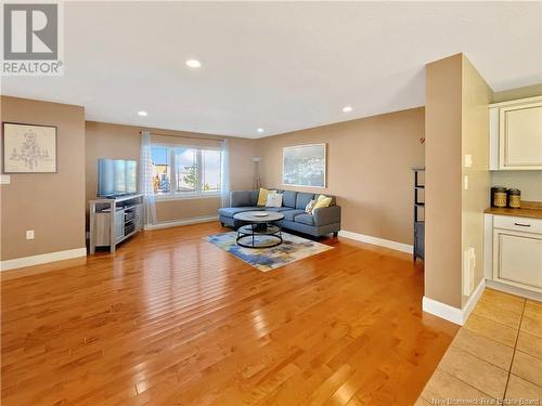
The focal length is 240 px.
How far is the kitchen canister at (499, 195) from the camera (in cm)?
293.9
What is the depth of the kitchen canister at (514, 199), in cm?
283.2
